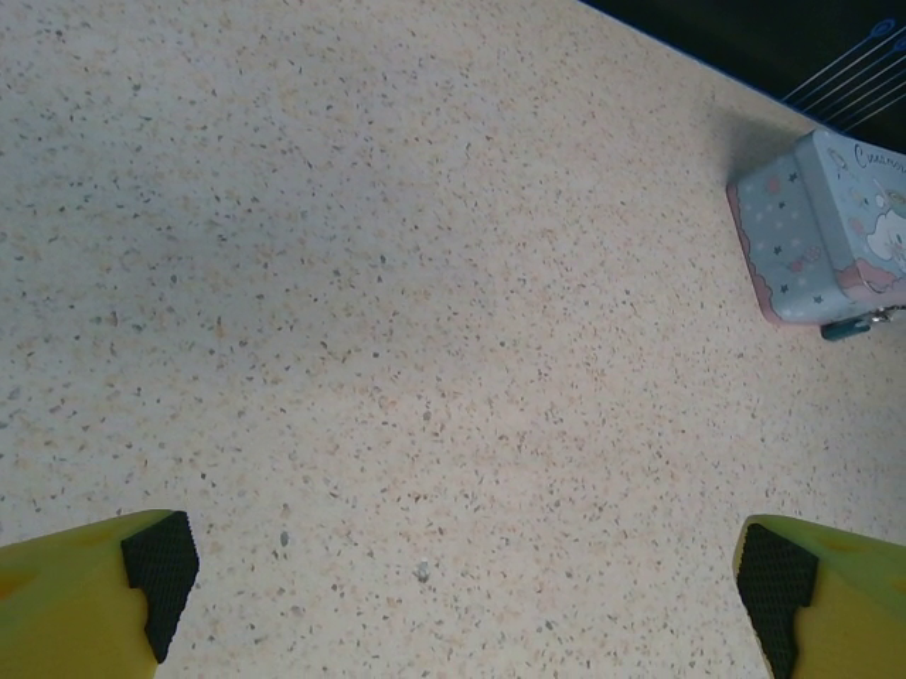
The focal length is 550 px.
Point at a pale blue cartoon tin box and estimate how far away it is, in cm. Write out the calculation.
Position in the image: (818, 215)
Endpoints: (816, 132), (816, 324)
Apparent span = 324 − 132 = 192 px
Real span ≈ 14.1 cm
Depth = focal length × real span / apparent span = 550 × 14.1 / 192 = 40.4 cm
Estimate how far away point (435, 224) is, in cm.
30.9
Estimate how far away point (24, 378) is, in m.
0.202
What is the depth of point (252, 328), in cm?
24.6
